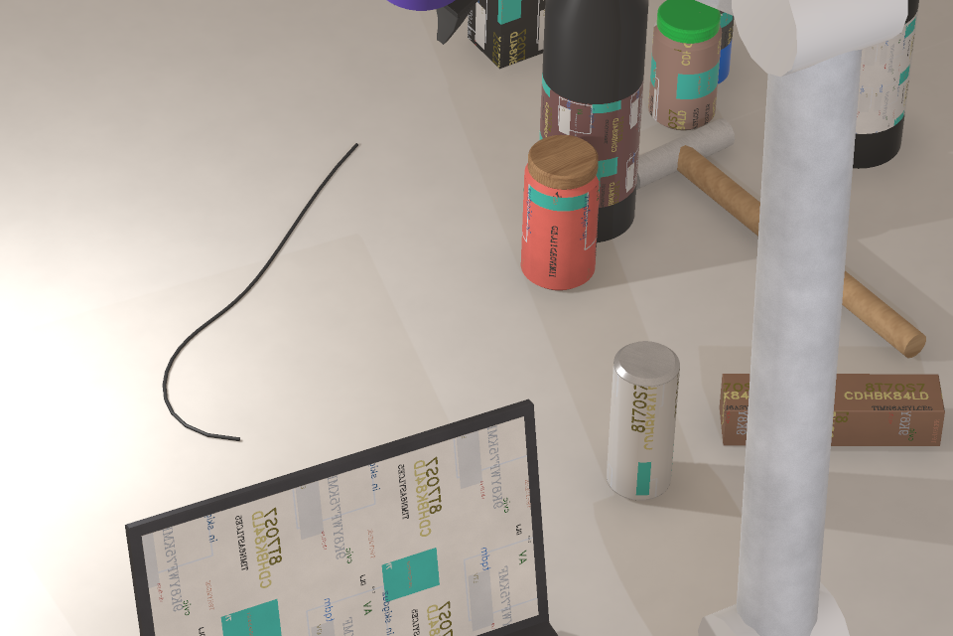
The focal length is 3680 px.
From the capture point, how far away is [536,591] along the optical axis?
2862mm

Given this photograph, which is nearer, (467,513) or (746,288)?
(467,513)

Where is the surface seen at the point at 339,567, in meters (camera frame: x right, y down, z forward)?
(-0.104, 0.188, 2.767)

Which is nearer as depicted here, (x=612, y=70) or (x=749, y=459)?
(x=749, y=459)

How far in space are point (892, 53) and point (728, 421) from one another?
42.0 centimetres

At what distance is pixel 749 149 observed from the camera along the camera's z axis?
10.996ft

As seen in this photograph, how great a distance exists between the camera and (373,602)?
2.796 m

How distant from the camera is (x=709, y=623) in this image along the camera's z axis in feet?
8.837

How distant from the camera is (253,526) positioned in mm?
2715

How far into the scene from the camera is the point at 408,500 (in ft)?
9.080

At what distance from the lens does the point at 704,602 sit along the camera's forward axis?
2.916 meters

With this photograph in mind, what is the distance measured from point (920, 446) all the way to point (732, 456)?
15.9cm

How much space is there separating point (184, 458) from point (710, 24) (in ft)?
2.130

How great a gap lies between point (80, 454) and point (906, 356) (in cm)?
70.5

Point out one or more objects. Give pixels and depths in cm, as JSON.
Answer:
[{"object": "can", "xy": [642, 419], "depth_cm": 293.8}]

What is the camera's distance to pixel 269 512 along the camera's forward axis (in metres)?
2.716

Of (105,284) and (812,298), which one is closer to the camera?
(812,298)

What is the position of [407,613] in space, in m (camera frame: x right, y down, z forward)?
(-0.053, 0.226, 2.815)
